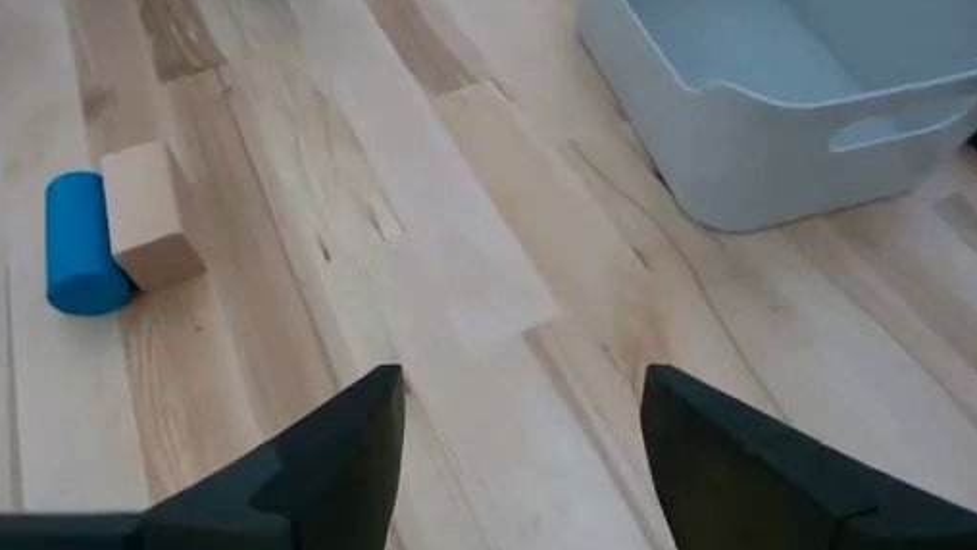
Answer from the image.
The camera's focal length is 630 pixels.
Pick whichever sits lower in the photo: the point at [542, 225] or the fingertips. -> the fingertips
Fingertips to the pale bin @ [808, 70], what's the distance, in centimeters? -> around 31.5 centimeters
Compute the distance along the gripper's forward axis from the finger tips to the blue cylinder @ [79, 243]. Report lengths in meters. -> around 0.153 meters
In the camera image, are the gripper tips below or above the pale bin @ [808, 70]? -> below
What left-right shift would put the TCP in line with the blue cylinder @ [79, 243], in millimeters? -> left 173 millimeters
